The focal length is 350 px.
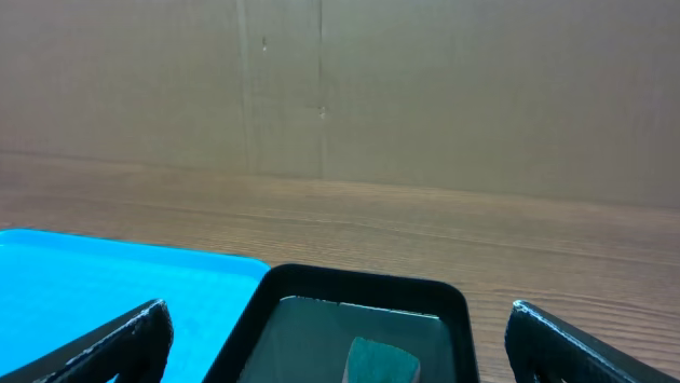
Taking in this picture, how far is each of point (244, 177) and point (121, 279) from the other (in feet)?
1.02

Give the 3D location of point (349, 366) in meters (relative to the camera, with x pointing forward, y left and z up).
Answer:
(0.259, -0.007, -0.129)

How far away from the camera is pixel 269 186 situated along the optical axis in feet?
2.06

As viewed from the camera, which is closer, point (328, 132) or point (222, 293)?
point (222, 293)

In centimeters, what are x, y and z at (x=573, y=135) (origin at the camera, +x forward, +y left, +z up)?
(54.4, -36.4, 8.8)

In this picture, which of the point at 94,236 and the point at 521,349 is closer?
the point at 521,349

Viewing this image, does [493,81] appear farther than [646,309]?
Yes

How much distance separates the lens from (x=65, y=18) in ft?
2.10

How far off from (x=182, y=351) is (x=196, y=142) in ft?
1.56

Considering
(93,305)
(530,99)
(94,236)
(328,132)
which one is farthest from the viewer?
(328,132)

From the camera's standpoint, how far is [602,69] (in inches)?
19.82

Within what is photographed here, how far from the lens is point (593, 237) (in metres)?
0.47

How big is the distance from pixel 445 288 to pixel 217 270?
9.92 inches

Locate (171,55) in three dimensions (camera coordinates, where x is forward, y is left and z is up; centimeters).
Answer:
(62.8, 30.6, 24.7)

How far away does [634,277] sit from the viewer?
0.40m

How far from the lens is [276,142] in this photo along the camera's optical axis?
25.60 inches

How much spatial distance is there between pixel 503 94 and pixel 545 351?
0.54 metres

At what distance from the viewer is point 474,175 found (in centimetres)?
59.9

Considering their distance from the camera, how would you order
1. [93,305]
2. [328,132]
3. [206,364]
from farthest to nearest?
1. [328,132]
2. [93,305]
3. [206,364]

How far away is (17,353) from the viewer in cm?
29.7

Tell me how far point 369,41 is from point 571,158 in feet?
1.22

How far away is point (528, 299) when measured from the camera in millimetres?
365

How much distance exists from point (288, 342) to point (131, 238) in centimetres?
29.5
